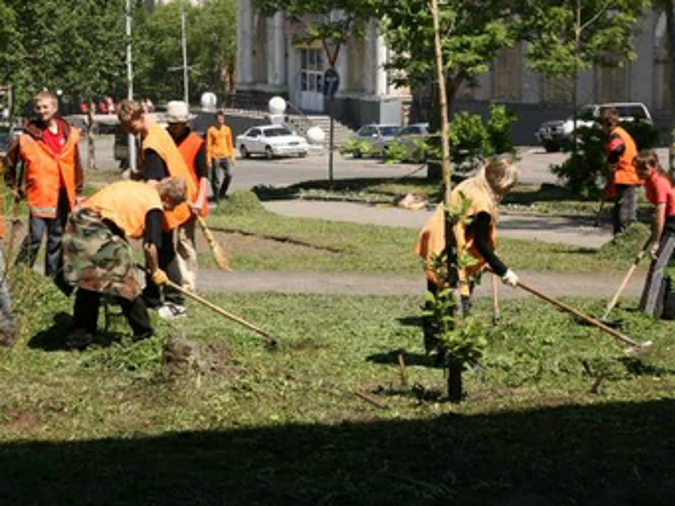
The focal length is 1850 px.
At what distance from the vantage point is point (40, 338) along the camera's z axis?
38.1 ft

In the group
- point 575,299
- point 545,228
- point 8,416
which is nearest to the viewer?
point 8,416

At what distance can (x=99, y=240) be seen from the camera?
1097 cm

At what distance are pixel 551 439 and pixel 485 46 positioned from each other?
2428 cm

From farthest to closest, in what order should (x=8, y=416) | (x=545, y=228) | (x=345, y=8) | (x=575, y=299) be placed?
(x=345, y=8) → (x=545, y=228) → (x=575, y=299) → (x=8, y=416)

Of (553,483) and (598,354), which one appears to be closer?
(553,483)

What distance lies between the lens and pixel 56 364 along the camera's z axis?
1075cm

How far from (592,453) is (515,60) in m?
55.3

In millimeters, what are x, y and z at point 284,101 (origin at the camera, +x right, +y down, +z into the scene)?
(-2047, -5800, 70684)

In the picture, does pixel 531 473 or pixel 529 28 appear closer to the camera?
pixel 531 473

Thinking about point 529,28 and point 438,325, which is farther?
point 529,28

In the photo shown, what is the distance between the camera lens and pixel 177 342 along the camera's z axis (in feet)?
32.5

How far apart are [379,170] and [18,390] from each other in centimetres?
3696

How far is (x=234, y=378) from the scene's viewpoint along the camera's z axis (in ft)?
32.0

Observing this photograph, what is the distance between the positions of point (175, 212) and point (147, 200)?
119 centimetres

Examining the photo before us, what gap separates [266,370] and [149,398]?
0.94 metres

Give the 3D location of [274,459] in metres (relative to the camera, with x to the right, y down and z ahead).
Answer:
(-0.27, 0.88, 7.89)

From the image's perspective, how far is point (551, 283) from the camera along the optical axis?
16.3 meters

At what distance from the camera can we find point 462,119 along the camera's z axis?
2988 cm

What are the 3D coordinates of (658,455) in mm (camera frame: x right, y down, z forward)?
(1421, 899, 8182)

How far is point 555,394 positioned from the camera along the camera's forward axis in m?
9.78

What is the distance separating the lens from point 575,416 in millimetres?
9025

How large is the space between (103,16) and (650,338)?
4021 centimetres
